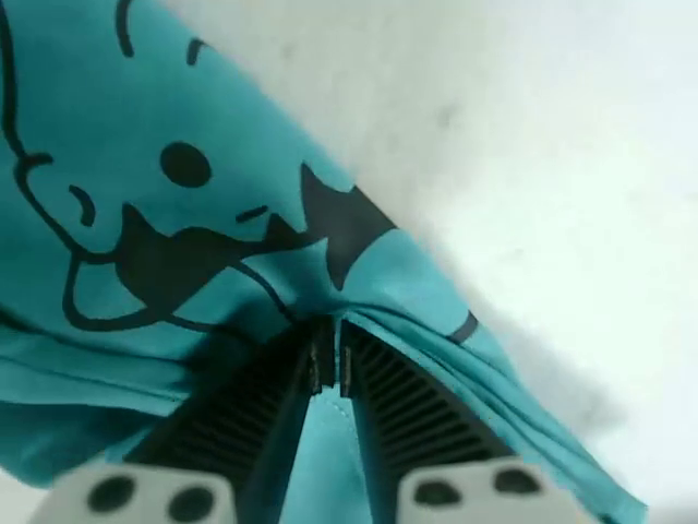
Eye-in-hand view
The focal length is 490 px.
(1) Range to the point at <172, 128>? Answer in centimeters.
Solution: 11 cm
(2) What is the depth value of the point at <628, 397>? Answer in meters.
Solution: 0.15 m
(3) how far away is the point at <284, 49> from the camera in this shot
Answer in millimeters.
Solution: 114 mm
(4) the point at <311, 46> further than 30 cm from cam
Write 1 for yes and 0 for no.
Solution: 0
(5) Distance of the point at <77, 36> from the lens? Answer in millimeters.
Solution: 105 mm
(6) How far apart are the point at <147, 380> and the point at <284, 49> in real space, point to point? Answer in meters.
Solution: 0.09 m
